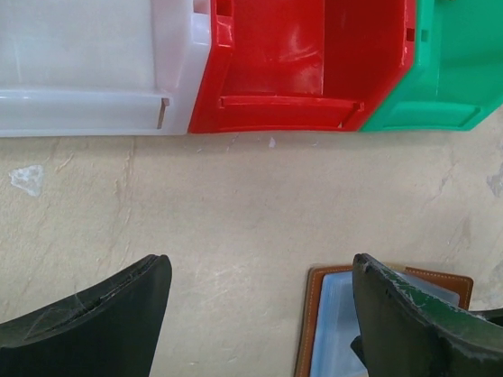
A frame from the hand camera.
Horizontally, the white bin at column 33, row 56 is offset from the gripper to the left.
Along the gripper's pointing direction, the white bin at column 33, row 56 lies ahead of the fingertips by 111 mm.
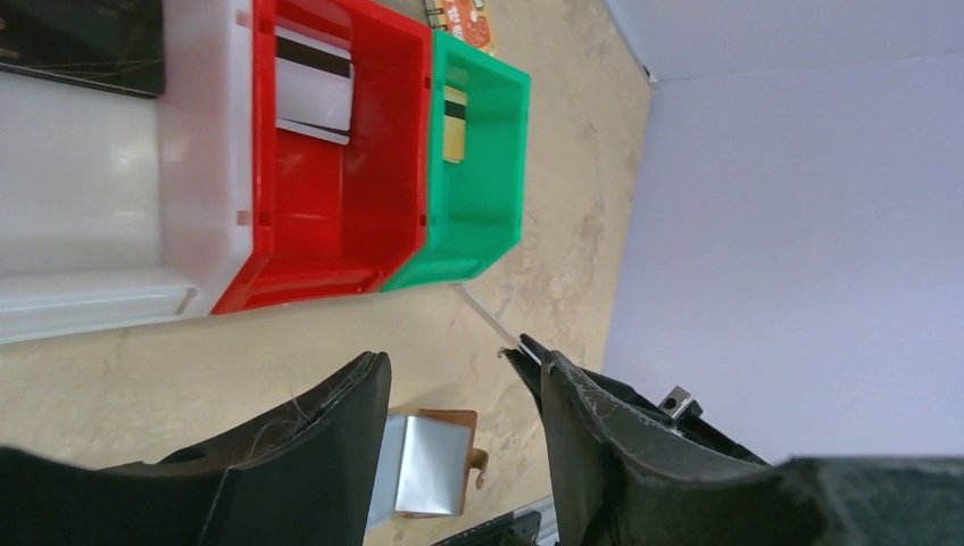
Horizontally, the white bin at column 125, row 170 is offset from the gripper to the left.
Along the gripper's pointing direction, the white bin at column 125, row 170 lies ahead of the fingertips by 130 mm.
